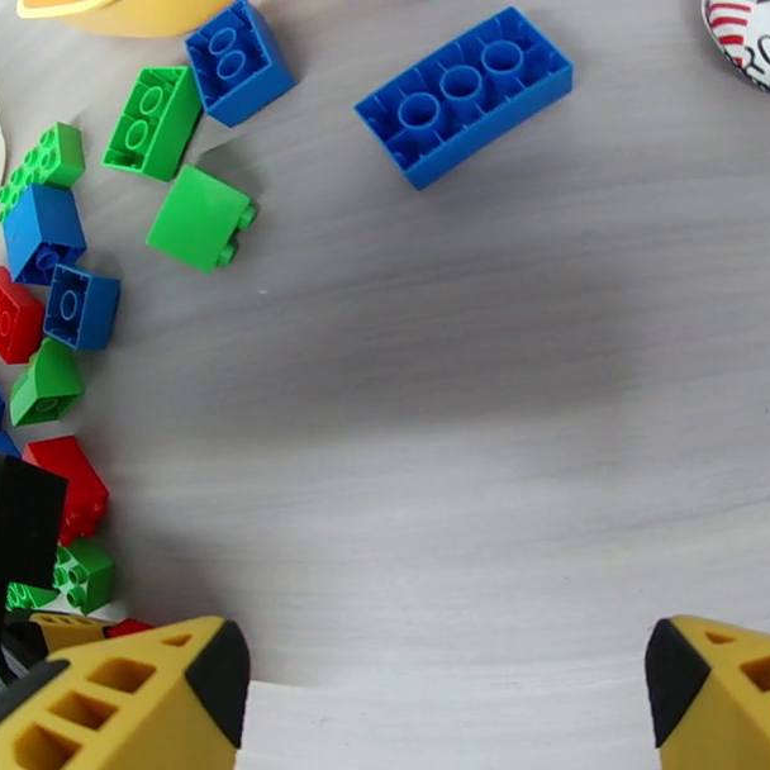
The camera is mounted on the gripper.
Q: Suppose the square blue brick at pixel column 238, row 62 gets packed so it sits right over the long blue brick at pixel column 464, row 96. In the photo, does the square blue brick at pixel column 238, row 62 move right or left?
A: Right.
Q: To close the horizontal gap between the square blue brick at pixel column 238, row 62 and the gripper by moving only the square blue brick at pixel column 238, row 62, should it be shifted right or left?
A: Right.
Q: If the long blue brick at pixel column 464, row 96 and the sloped green brick at pixel column 201, row 217 were packed in a box in reverse order from how the photo shows them, which side would the long blue brick at pixel column 464, row 96 be on, right or left?
A: Left.
